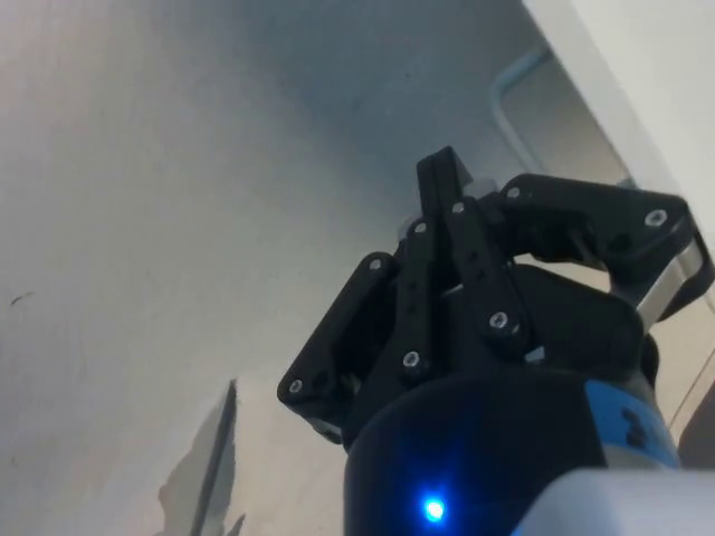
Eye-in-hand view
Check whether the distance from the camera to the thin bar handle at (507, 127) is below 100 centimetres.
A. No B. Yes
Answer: B
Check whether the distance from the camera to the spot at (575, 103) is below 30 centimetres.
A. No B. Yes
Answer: A
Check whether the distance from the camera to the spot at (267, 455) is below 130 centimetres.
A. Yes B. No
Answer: A
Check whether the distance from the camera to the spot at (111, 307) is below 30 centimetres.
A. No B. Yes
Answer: A
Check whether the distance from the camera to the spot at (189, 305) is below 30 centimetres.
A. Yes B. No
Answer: B
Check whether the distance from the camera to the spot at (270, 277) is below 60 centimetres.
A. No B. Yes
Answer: B
